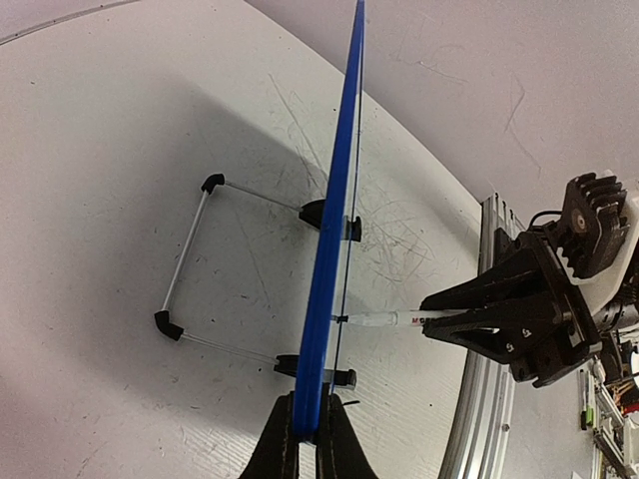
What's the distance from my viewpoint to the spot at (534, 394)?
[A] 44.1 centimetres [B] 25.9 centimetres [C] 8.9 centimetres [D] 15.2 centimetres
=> [A] 44.1 centimetres
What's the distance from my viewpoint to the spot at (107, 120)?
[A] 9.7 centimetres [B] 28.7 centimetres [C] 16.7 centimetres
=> [B] 28.7 centimetres
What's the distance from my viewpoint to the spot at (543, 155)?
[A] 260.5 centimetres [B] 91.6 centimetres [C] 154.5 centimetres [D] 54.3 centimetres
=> [D] 54.3 centimetres
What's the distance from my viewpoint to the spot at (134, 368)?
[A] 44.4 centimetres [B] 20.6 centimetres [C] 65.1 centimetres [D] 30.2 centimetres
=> [B] 20.6 centimetres
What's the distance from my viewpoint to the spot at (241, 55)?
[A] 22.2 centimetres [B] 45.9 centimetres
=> [B] 45.9 centimetres
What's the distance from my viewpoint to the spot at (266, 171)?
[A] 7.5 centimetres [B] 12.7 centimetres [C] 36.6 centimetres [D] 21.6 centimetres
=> [C] 36.6 centimetres
